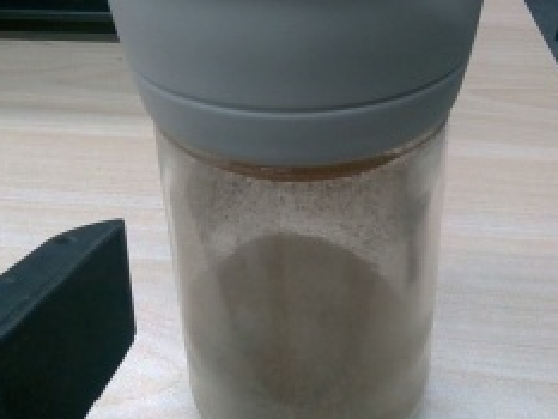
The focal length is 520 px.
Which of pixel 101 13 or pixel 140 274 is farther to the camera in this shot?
pixel 101 13

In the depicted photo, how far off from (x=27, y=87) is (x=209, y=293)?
196 mm

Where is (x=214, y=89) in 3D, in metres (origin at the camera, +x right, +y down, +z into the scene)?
(-0.008, -0.014, 0.063)

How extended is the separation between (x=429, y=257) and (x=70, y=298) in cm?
5.8

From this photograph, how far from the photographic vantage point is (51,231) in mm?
171

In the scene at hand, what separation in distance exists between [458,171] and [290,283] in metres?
0.124

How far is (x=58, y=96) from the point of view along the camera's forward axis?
0.236 m

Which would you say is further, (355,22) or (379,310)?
(379,310)

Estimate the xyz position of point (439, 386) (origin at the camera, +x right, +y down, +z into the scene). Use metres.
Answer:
(0.039, 0.043, 0.124)

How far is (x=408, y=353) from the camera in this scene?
0.099m

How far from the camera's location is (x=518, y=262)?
5.94 inches

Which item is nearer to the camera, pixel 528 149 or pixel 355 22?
pixel 355 22

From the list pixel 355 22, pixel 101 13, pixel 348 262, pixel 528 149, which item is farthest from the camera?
pixel 101 13

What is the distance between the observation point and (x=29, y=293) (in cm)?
6.4

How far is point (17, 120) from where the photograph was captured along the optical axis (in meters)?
0.221

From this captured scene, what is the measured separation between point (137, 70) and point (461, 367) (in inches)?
4.06

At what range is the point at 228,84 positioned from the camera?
0.202 ft

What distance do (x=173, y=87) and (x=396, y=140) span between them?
0.029 m

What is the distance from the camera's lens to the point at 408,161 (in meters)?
0.072

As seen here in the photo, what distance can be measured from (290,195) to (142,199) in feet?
0.389

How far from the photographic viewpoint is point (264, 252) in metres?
0.079

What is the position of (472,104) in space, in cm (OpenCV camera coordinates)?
(8.4, -4.6, 21.9)

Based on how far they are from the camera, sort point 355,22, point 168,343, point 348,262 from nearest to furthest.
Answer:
1. point 355,22
2. point 348,262
3. point 168,343
